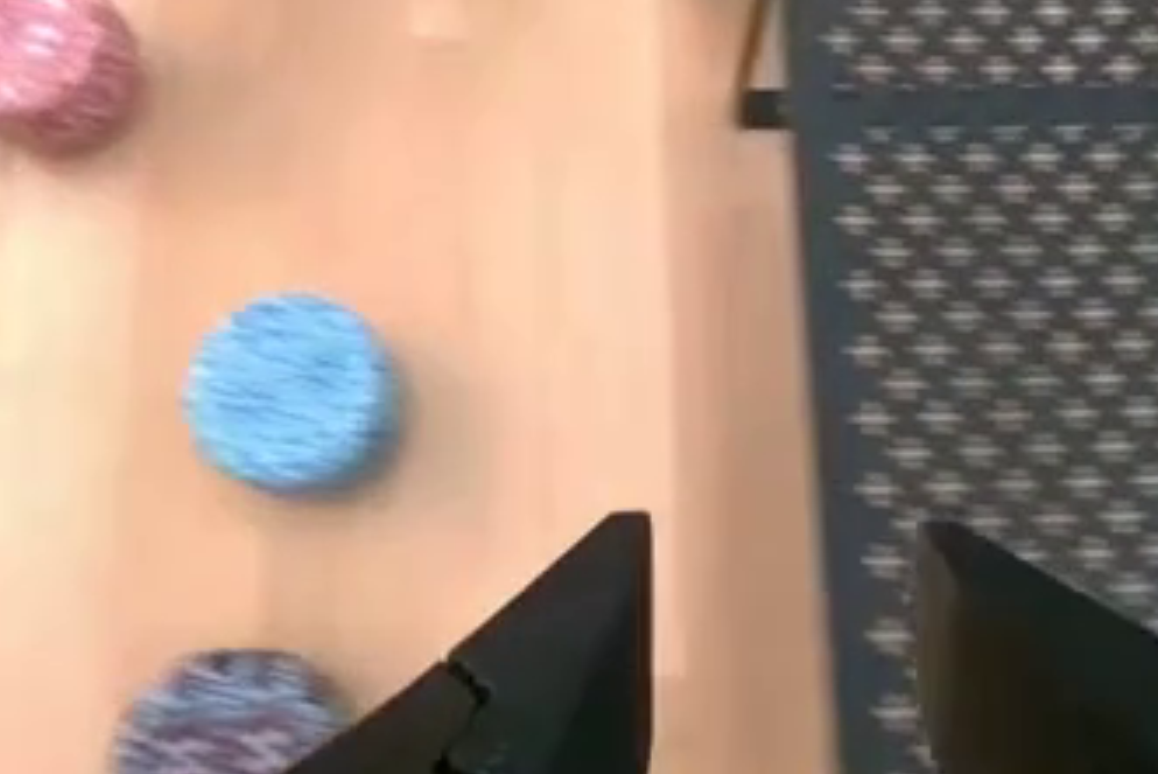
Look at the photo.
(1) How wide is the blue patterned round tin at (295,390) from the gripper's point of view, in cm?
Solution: 6.6 cm
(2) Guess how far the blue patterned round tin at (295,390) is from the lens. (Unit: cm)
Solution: 35.5 cm
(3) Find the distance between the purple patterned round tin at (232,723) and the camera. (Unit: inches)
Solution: 12.9 in
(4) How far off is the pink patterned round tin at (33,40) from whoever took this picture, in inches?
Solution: 14.9 in
